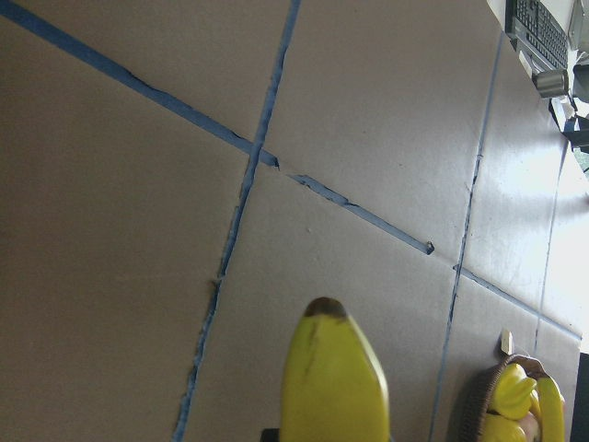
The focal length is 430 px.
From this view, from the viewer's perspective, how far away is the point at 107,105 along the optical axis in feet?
0.861

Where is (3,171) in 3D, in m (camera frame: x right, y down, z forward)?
(-0.155, -0.027, 0.226)

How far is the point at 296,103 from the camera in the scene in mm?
374

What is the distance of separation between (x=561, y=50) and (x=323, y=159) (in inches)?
45.25

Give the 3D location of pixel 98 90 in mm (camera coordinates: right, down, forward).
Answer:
(-119, -80, 259)

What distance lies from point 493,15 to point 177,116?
0.587 metres

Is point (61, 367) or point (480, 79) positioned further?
point (480, 79)

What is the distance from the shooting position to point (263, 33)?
0.346 metres

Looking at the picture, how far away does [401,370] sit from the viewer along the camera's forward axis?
0.513m

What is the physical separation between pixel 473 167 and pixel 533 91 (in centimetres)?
30.1

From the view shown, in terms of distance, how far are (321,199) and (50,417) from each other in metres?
0.265

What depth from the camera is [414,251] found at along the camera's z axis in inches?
20.59

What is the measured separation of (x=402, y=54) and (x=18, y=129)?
0.399 meters

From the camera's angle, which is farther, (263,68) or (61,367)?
(263,68)

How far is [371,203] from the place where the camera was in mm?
457

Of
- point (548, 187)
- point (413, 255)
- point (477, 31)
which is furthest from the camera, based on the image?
point (548, 187)

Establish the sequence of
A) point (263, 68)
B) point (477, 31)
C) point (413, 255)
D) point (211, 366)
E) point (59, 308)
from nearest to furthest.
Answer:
point (59, 308) → point (211, 366) → point (263, 68) → point (413, 255) → point (477, 31)

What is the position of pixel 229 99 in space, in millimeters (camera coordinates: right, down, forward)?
(-50, -94, 325)

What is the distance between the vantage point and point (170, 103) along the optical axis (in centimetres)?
29.2

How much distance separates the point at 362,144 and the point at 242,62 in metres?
0.161

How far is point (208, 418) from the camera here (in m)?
0.323

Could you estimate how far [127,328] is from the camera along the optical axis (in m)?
0.277

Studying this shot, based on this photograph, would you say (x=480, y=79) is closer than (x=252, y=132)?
No
